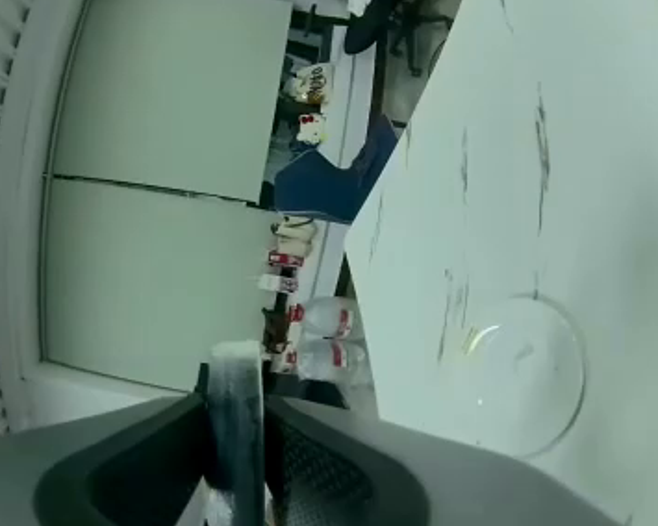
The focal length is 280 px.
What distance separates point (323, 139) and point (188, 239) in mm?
1407

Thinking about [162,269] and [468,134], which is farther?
[162,269]

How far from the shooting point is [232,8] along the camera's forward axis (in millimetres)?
1830

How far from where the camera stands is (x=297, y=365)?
1.81 meters

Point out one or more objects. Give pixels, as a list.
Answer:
- clear glass plate (521, 375)

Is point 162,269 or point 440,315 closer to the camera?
point 440,315

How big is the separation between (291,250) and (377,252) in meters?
1.63

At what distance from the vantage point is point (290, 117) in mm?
2258

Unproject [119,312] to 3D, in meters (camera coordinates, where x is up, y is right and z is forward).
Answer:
(-0.452, -1.805, 1.984)

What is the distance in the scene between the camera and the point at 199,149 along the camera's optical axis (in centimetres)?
199.7

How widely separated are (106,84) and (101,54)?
1.009 feet

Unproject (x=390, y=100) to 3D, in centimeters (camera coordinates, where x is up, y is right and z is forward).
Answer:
(126.4, 53.8, 212.5)

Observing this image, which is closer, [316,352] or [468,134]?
[468,134]

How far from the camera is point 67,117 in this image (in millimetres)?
1523

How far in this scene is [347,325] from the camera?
1.92 m

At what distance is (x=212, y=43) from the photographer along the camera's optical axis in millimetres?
1845

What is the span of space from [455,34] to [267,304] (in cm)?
228.5

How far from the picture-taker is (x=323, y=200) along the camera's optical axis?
1.37 m
